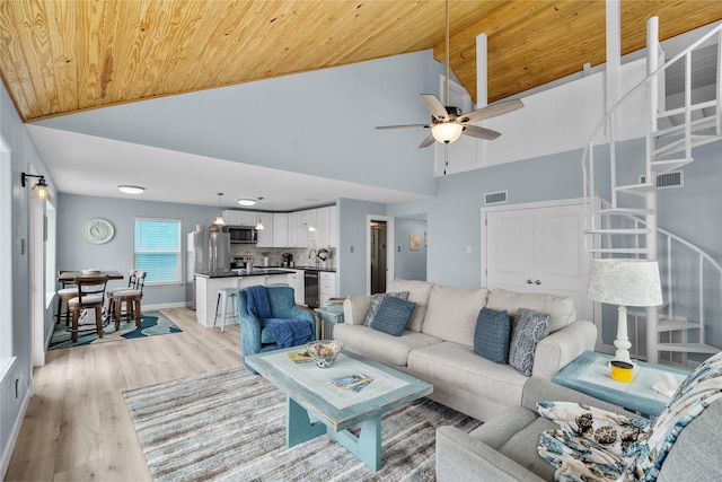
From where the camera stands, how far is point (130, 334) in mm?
5074

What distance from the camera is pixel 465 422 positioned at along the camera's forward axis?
8.52 ft

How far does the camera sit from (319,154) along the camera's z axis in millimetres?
4531

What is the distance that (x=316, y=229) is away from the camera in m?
7.36

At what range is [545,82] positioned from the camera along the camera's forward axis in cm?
580

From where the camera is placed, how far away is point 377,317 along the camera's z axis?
3535 millimetres

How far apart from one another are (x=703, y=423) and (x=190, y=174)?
16.1 ft

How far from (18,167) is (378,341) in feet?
10.5

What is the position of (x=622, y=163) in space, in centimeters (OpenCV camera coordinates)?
(324, -97, 419)

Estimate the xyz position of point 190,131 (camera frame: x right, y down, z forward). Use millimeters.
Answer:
(-1750, -1121, 3457)

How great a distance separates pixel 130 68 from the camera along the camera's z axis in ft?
7.75

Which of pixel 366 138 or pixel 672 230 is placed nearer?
pixel 672 230

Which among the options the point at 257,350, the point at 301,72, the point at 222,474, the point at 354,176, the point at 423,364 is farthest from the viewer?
the point at 354,176

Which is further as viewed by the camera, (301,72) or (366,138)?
(366,138)

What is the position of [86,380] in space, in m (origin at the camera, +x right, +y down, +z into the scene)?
(-2.77, 1.41, 3.40)

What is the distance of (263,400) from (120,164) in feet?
10.3

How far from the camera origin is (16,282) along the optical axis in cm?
250

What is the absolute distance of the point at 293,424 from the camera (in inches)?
90.0

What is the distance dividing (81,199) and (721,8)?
989cm

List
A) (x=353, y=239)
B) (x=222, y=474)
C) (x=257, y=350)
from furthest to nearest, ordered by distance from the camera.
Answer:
(x=353, y=239) > (x=257, y=350) > (x=222, y=474)

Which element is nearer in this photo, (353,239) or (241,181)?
(241,181)

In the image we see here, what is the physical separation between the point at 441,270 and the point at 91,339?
18.1ft

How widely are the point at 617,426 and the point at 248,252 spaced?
26.1 feet
